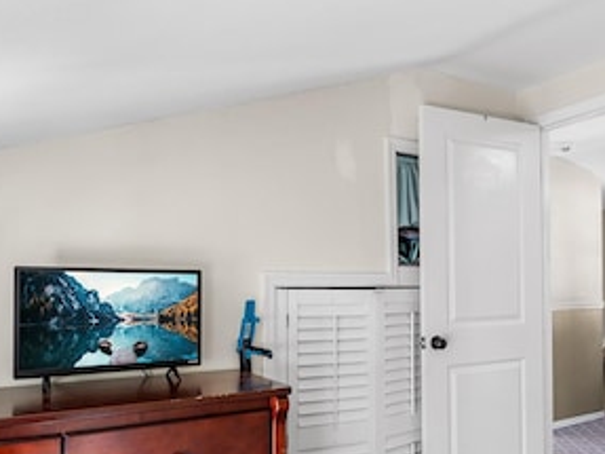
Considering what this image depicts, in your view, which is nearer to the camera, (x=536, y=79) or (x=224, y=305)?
(x=224, y=305)

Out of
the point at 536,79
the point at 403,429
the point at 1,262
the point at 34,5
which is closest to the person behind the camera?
the point at 34,5

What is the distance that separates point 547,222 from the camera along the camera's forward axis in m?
2.89

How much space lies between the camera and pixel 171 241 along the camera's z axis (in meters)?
2.23

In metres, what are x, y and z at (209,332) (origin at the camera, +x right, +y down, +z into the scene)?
(-0.36, 0.45, 2.24)

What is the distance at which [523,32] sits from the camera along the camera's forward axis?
2333mm

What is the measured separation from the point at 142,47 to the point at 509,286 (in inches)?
81.5

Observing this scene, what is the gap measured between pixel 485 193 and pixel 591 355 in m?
3.03

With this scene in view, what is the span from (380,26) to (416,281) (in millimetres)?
1241

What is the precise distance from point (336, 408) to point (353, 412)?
0.30 feet

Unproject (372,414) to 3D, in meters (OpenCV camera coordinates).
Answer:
(0.33, 0.89, 2.42)

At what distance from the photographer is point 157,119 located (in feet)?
7.49

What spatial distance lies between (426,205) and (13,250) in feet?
5.53

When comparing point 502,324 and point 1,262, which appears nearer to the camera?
point 1,262

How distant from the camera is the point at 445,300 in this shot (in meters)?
2.57

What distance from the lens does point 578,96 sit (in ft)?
9.08

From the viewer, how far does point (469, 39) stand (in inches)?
92.6

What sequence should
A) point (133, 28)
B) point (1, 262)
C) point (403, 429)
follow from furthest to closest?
point (403, 429)
point (1, 262)
point (133, 28)

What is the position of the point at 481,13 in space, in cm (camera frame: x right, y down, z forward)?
(67, -77, 205)

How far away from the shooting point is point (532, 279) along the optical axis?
2815 mm

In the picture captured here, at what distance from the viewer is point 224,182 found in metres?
2.36

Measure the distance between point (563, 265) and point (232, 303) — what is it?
11.9 feet
